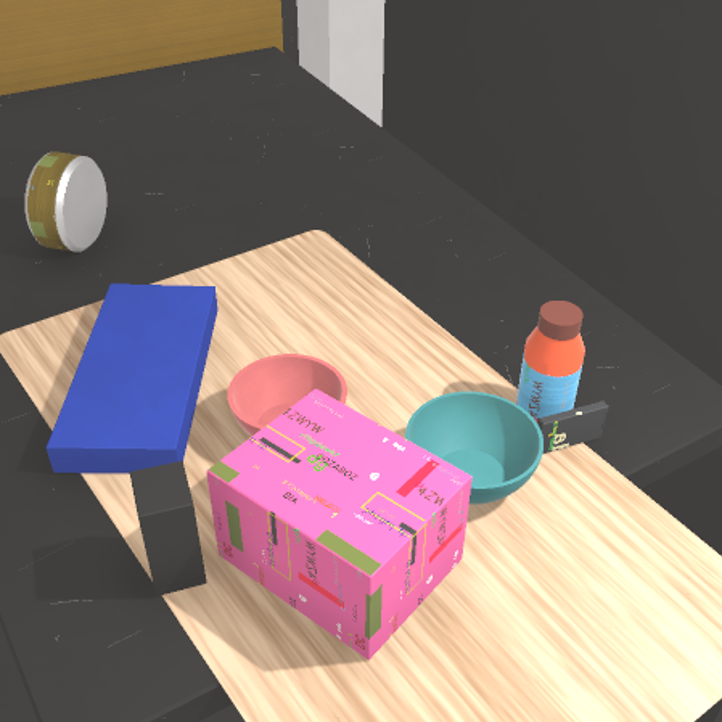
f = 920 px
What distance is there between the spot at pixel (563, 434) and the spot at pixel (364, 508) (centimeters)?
20
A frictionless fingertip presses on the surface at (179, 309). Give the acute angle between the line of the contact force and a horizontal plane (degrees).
90
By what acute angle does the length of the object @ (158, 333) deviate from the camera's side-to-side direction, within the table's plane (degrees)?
89
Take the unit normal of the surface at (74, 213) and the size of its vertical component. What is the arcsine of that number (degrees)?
0
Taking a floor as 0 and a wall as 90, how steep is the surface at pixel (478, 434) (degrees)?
51
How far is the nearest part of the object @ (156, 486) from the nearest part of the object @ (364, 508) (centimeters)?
1
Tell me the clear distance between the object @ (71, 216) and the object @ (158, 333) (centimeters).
8
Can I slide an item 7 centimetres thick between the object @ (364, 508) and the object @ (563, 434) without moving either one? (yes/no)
Yes
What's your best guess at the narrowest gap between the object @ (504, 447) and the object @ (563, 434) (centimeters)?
1
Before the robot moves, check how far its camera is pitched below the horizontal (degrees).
40
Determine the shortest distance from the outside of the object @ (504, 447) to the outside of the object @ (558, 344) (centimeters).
2
